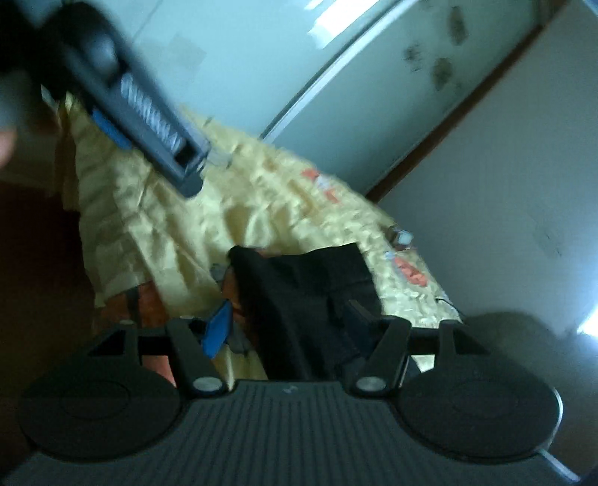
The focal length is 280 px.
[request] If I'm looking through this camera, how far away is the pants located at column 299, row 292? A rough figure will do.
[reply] 20cm.
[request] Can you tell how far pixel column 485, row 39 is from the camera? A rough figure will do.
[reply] 79cm.
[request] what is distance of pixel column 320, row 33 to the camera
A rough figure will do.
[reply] 56cm.
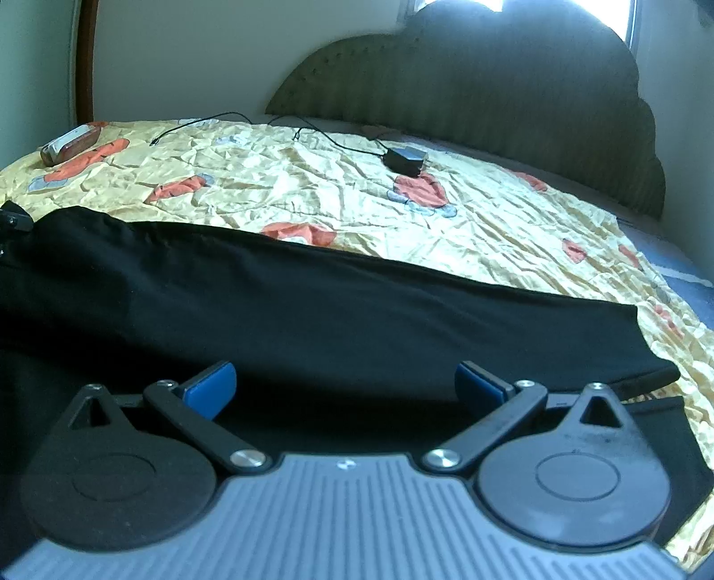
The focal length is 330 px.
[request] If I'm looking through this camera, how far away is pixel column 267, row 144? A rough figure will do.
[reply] 57cm.
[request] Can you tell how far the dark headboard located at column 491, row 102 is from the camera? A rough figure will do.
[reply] 98cm.
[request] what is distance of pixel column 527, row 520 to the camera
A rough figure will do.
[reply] 4cm.
